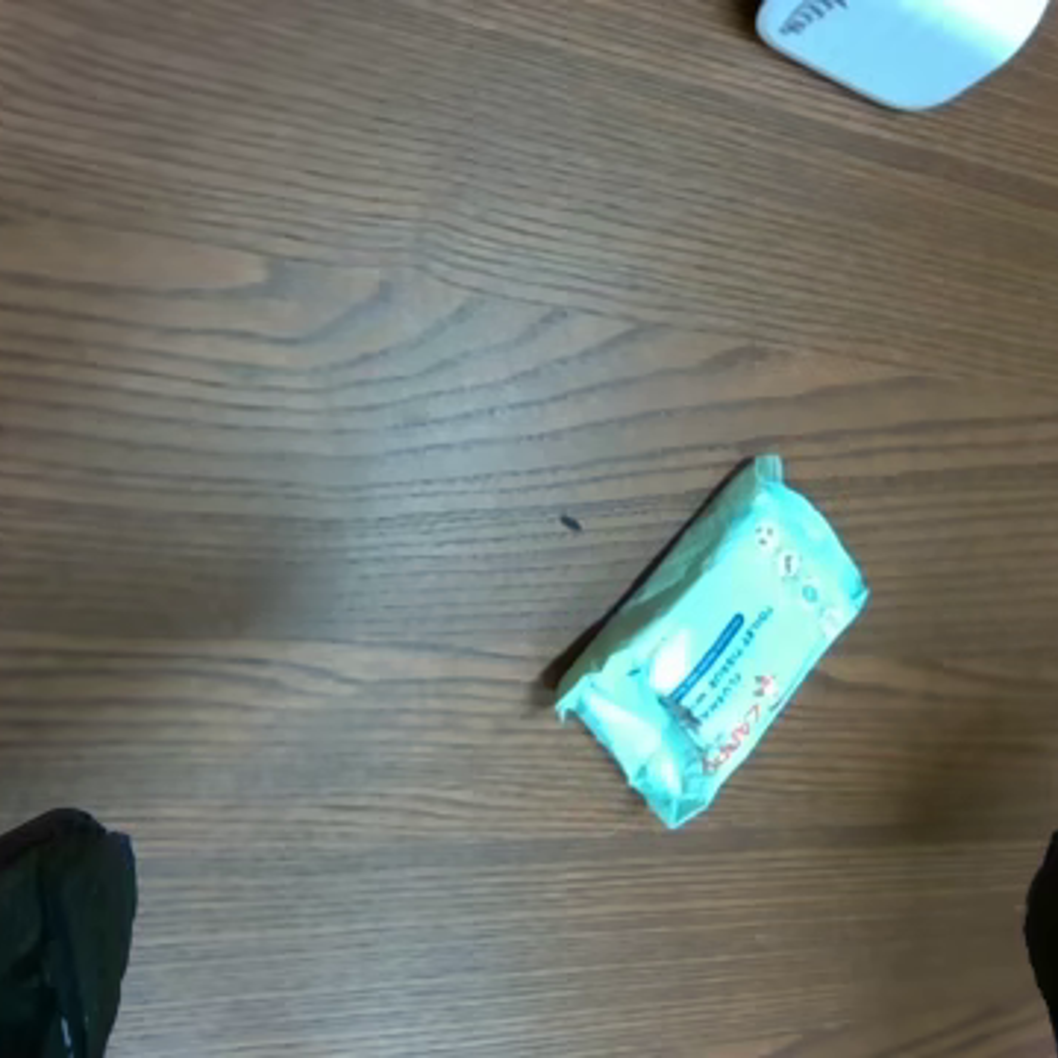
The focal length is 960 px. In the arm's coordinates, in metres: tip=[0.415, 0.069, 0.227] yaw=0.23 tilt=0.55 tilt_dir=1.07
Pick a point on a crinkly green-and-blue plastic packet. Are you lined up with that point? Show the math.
Crinkly green-and-blue plastic packet: pixel (706, 648)
Going straight down, the gripper lands at: (295, 592)
Offset right in the image: about 0.139 m
Offset up in the image: about -0.021 m
Image right, in the arm's axes = (cos(yaw), sin(yaw)) = (cos(0.23), sin(0.23)) = (0.974, 0.228)
Image up, in the arm's axes = (-sin(yaw), cos(yaw)) = (-0.228, 0.974)
Move = offset right * image right + offset up * image up = 0.139 * (0.974, 0.228) + (-0.021) * (-0.228, 0.974) = (0.140, 0.011) m
Goal = tip + move = (0.415, 0.069) + (0.140, 0.011) = (0.555, 0.080) m
Distance to move = sqrt(0.140^2 + 0.011^2) = 0.140 m
Lined up (within 0.02 m)? 0.140 >= 0.02, so no
